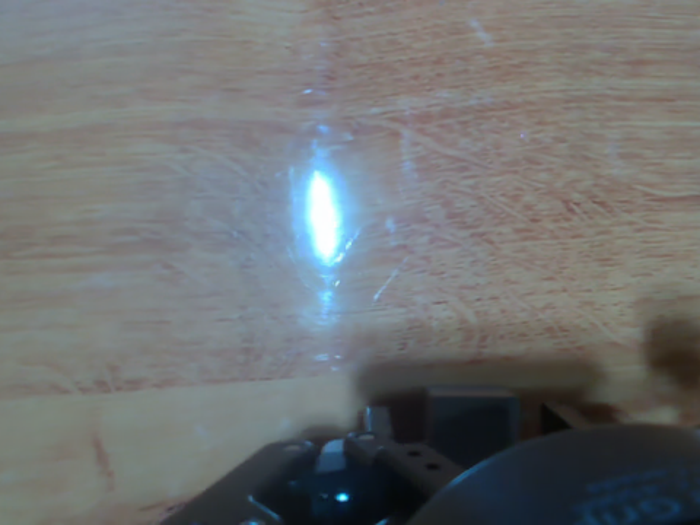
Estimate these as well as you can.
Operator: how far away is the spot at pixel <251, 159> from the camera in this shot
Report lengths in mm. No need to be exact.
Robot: 261
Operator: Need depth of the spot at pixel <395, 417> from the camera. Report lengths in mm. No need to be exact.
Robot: 256
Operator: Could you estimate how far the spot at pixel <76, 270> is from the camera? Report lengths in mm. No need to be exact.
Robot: 258
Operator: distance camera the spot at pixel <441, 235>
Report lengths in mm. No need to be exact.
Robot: 259
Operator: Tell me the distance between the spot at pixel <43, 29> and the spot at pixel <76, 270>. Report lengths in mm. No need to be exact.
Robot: 96
